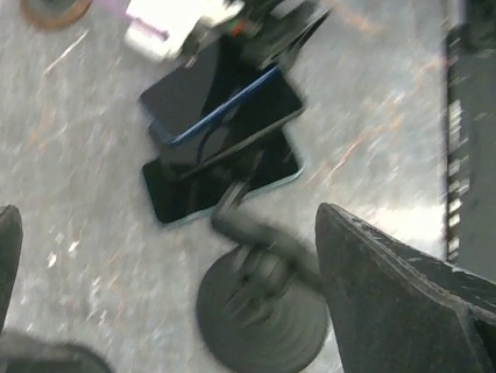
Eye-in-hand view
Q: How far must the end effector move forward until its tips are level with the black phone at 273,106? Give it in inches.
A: Around 10.0 in forward.
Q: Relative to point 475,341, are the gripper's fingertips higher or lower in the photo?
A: In the photo, the gripper's fingertips appear higher than point 475,341.
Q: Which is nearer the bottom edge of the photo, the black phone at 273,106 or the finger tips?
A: The finger tips are nearer the bottom of the photo than the black phone at 273,106.
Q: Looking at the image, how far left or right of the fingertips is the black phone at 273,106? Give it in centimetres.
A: Looks like 9.5 cm to the right.
